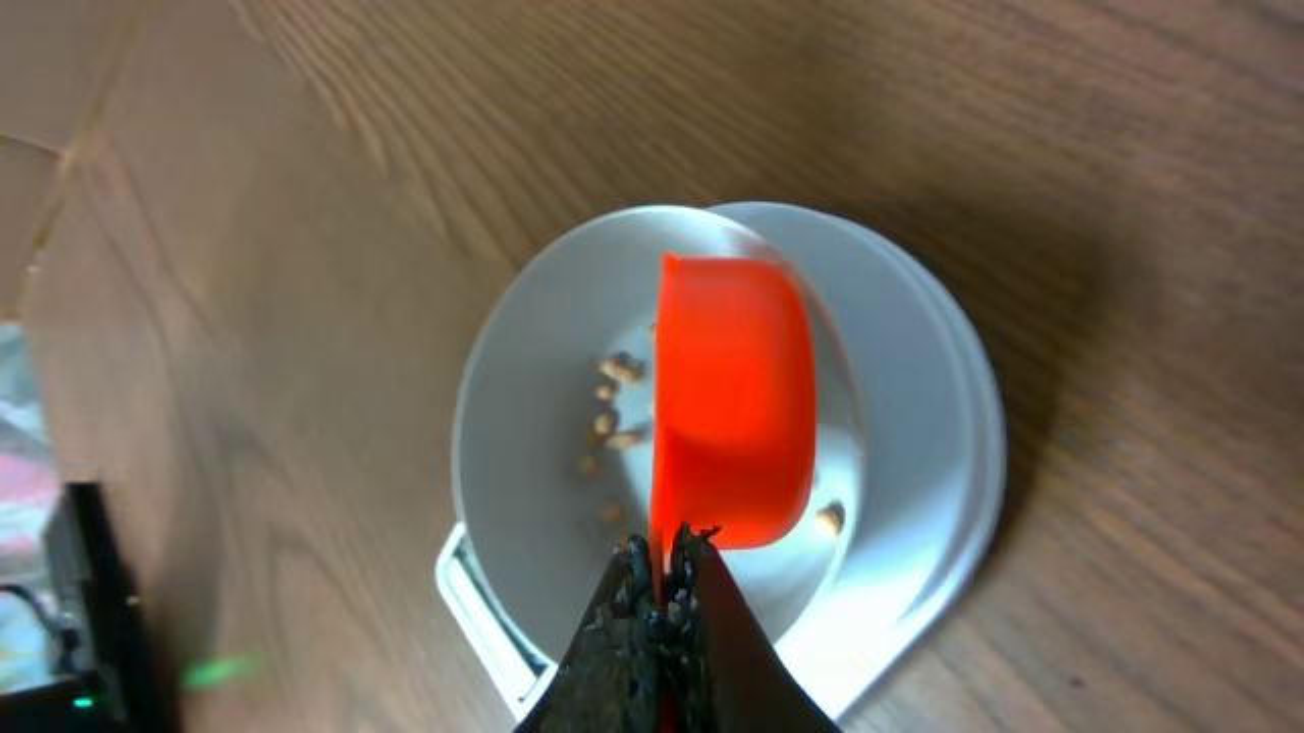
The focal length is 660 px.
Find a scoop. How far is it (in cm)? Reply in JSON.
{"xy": [736, 357], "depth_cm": 11.8}
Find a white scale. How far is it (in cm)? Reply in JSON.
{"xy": [921, 369], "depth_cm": 17.1}
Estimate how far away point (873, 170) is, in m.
0.224
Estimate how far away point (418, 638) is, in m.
0.315
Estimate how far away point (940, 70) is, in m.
0.216
